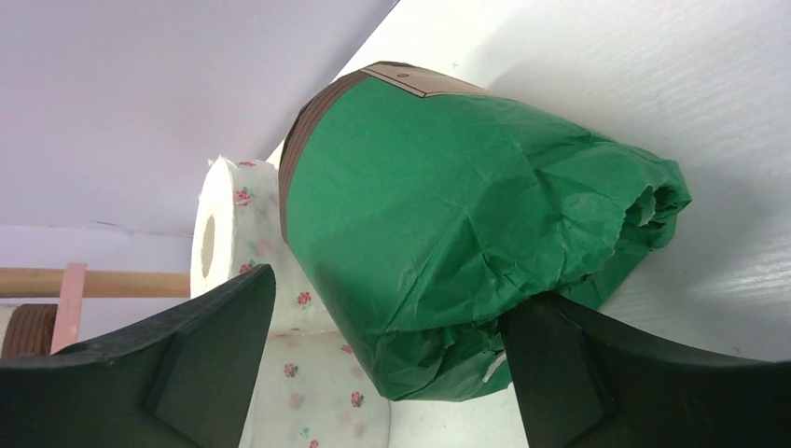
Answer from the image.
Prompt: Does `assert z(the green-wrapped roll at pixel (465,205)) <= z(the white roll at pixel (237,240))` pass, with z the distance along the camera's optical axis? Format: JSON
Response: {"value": "yes"}

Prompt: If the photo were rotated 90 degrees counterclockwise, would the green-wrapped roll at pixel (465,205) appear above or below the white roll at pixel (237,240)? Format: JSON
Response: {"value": "above"}

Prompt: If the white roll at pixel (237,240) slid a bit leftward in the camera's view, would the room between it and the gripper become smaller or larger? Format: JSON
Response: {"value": "larger"}

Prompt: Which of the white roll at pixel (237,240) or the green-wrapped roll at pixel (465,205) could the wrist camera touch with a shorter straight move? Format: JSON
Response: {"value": "the green-wrapped roll"}

